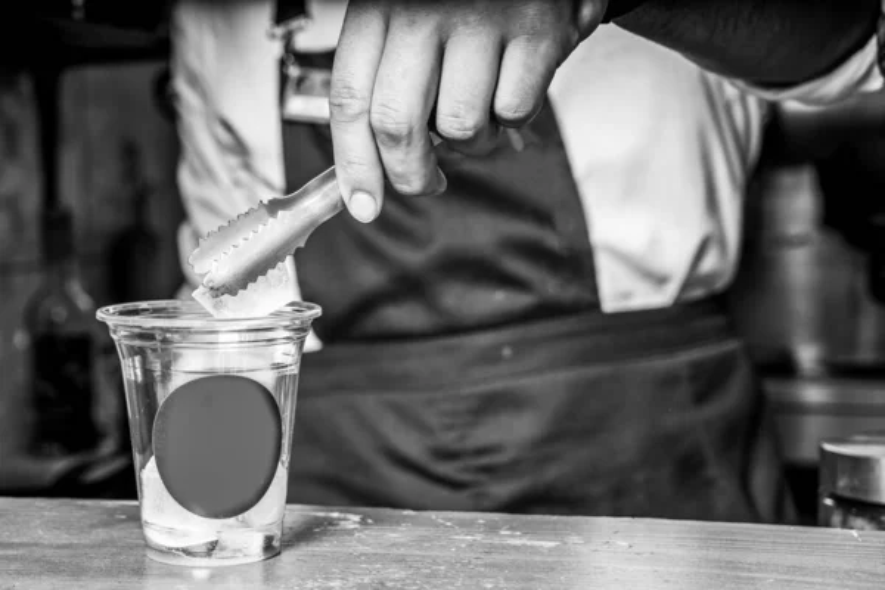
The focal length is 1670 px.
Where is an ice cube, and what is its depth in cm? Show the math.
Pixel: (252, 295)
Opposite edges: (204, 307), (295, 283)
Size in the image = √((295 − 204)² + (307 − 283)²) = 94 px
True size ≈ 4.5 cm
Depth = focal length × true size / size in the image = 1670 × 4.5 / 94 = 79.9 cm
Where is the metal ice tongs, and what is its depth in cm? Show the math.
Pixel: (269, 241)
Opposite edges: (195, 294), (511, 129)
Size in the image = √((511 − 195)² + (294 − 129)²) = 356 px
True size ≈ 16.9 cm
Depth = focal length × true size / size in the image = 1670 × 16.9 / 356 = 79.3 cm
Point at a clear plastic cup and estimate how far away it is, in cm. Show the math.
Pixel: (210, 425)
Opposite edges: (198, 304), (219, 564)
Size in the image = √((219 − 198)² + (564 − 304)²) = 261 px
True size ≈ 12.2 cm
Depth = focal length × true size / size in the image = 1670 × 12.2 / 261 = 78.1 cm
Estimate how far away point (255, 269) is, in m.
0.787
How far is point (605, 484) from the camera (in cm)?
116.3
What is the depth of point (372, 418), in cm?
115.4
